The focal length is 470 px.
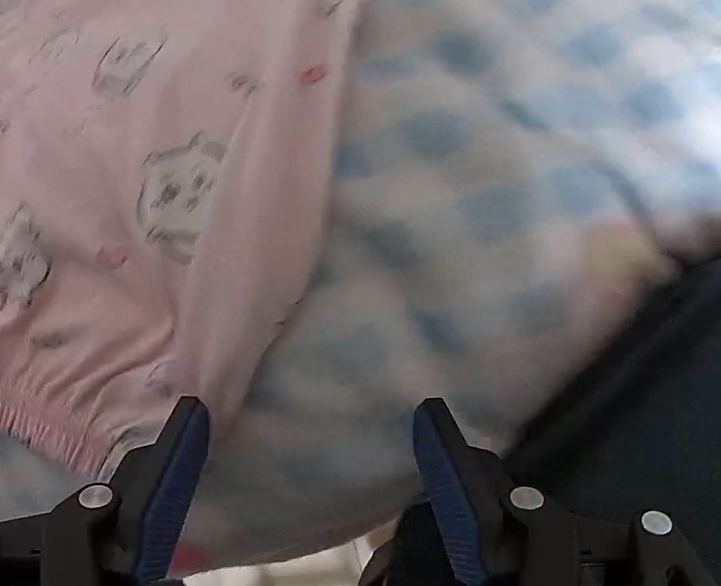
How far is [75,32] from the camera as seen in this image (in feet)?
0.639

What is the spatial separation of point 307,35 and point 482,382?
120mm

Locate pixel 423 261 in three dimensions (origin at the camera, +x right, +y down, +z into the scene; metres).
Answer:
(0.017, -0.008, 0.123)

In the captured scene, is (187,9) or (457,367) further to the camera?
(187,9)

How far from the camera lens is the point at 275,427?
0.398ft

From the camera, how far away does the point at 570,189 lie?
118mm

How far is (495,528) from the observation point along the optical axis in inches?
2.82

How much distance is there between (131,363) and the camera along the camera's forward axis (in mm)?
123

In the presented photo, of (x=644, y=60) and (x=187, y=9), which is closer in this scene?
(x=644, y=60)

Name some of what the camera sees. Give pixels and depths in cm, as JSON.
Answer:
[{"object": "checked bedcover", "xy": [536, 99], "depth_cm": 12.0}]

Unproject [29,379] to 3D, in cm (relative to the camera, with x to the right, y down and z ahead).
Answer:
(-11.6, 3.1, 13.1)

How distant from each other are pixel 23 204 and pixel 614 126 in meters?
0.213

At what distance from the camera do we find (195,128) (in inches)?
5.31

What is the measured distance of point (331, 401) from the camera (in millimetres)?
122

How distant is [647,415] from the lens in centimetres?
10.4

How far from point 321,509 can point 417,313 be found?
0.062m
